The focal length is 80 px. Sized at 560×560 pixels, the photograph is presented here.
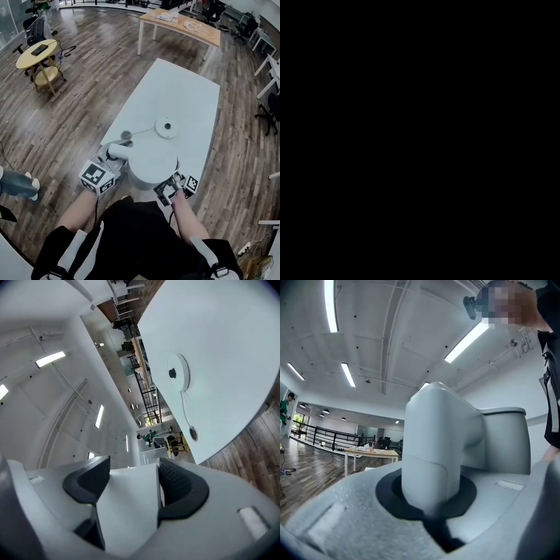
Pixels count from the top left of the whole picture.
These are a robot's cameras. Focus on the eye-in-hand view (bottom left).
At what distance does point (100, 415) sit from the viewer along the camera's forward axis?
2.789 m

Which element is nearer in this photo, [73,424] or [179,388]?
[179,388]

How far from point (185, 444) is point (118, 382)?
5.375m

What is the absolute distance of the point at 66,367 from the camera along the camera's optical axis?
6.460 ft

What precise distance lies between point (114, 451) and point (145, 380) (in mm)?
4275

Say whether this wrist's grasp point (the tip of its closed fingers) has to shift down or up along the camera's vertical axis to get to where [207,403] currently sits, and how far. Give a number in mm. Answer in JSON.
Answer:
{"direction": "up", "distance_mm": 87}

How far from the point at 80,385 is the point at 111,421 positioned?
289.6cm

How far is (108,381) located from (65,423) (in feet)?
8.351

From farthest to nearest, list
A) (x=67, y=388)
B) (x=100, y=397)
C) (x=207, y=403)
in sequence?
1. (x=100, y=397)
2. (x=67, y=388)
3. (x=207, y=403)

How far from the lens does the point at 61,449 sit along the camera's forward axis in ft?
5.333

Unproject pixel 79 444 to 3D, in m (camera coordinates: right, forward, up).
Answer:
(-1.996, 2.299, -0.828)

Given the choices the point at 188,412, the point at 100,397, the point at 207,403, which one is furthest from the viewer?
the point at 100,397

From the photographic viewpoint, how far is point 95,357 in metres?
2.500

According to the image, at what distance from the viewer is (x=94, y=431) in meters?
3.272

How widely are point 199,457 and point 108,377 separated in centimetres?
396.7

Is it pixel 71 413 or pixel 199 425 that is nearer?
pixel 199 425

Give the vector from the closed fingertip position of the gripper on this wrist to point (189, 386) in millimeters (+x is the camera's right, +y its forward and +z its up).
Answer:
(156, 100, 144)

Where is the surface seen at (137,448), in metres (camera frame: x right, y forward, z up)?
(-0.156, 5.613, -1.967)

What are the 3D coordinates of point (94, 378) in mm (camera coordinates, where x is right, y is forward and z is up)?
(-2044, 3174, 1902)

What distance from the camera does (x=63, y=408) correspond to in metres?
1.766

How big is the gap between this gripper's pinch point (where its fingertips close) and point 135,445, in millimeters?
5860

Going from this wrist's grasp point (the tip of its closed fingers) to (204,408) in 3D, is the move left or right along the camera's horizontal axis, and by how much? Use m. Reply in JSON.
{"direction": "right", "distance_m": 0.172}

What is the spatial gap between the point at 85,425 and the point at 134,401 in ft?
12.627

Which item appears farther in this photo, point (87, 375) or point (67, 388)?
point (87, 375)

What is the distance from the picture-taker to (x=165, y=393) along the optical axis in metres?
0.485

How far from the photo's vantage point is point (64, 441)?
1751mm

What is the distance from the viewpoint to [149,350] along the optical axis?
1.459 ft
